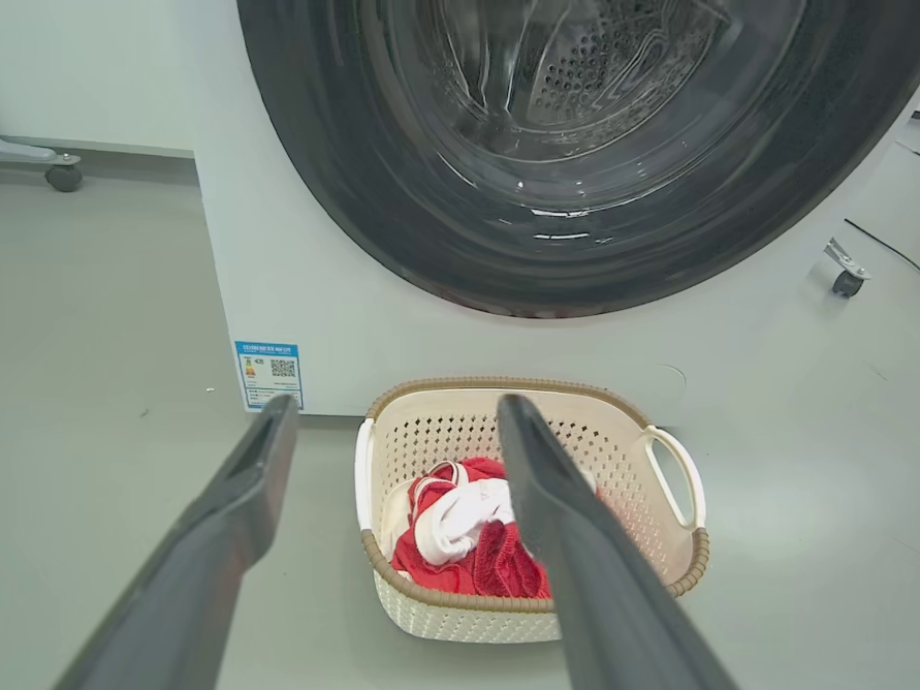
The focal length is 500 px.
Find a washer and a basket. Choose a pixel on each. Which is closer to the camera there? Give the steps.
Washer: pixel (529, 187), depth ≈ 43.0 cm
Basket: pixel (427, 427), depth ≈ 53.8 cm
Compare the depths: 43.0 < 53.8
Closer: washer
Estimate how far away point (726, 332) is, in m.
0.541
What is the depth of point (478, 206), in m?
0.425
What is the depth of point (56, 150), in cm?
106.9
